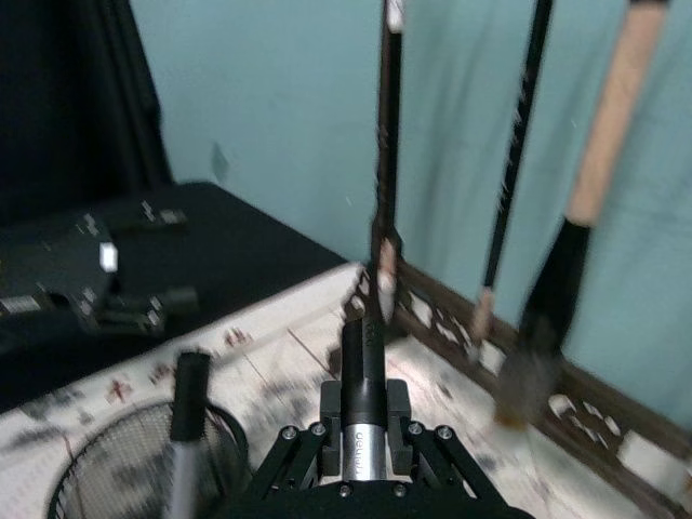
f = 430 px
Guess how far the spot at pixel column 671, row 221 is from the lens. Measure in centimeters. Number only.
26.3
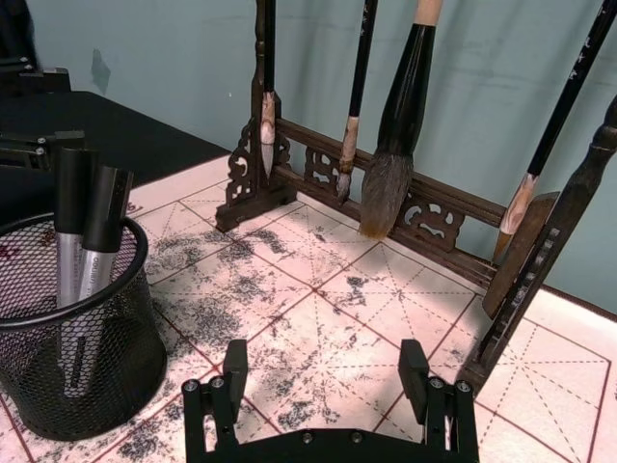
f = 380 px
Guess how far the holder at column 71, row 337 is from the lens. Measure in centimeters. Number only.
16.8
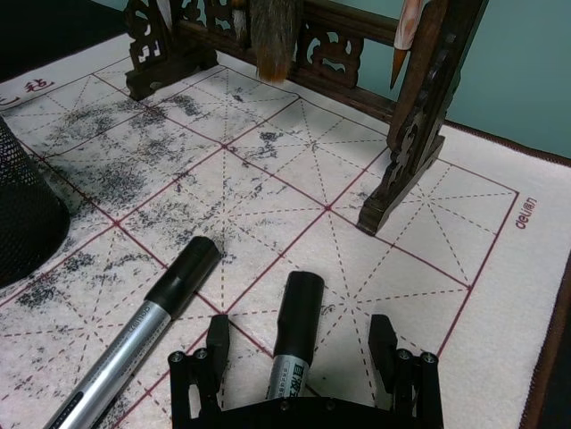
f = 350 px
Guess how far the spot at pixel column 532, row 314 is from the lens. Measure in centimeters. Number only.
19.0
